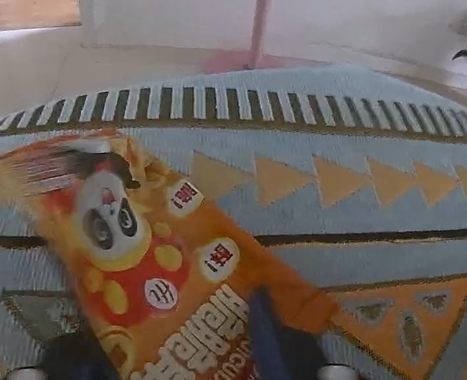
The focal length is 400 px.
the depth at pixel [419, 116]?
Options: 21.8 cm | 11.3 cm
21.8 cm
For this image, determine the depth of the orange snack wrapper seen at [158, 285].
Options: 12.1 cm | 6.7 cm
12.1 cm
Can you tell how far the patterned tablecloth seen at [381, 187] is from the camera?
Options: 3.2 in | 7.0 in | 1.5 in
7.0 in
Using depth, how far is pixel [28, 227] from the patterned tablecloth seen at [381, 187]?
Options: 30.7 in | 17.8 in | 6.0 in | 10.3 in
6.0 in
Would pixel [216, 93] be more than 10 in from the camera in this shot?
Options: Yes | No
No
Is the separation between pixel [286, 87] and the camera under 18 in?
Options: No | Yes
Yes
